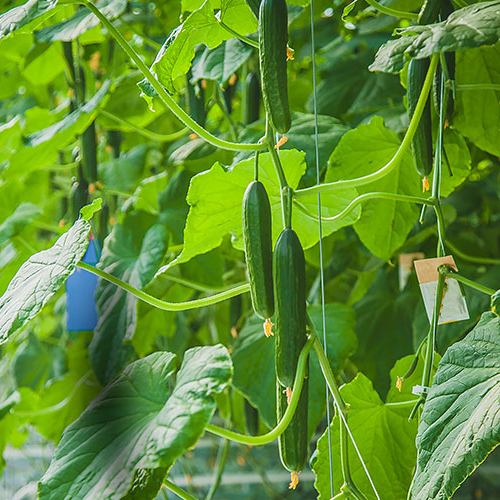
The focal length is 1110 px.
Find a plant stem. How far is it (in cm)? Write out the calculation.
Position in the image: (163, 302)
Endpoints: (77, 264), (245, 292)
Size in the image = √((245 − 77)² + (292 − 264)²) = 170 px
Real size ≈ 19.4 cm
Distance = focal length × real size / size in the image = 1110 × 19.4 / 170 = 126.7 cm
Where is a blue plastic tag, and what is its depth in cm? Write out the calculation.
Position in the image: (83, 293)
Endpoints: (77, 331), (91, 236)
Size in the image = √((91 − 77)² + (331 − 236)²) = 96 px
Real size ≈ 16.0 cm
Distance = focal length × real size / size in the image = 1110 × 16.0 / 96 = 185.0 cm
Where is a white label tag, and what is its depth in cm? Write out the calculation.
Position in the image: (450, 291)
Endpoints: (424, 259), (456, 320)
Size in the image = √((456 − 424)² + (320 − 259)²) = 69 px
Real size ≈ 7.9 cm
Distance = focal length × real size / size in the image = 1110 × 7.9 / 69 = 127.1 cm
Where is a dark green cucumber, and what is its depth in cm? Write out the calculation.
Position in the image: (288, 304)
Endpoints: (288, 386), (290, 230)
Size in the image = √((290 − 288)² + (386 − 230)²) = 156 px
Real size ≈ 15.6 cm
Distance = focal length × real size / size in the image = 1110 × 15.6 / 156 = 111.0 cm
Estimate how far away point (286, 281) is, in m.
1.112
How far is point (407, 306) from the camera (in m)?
1.802
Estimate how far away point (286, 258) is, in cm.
111.1
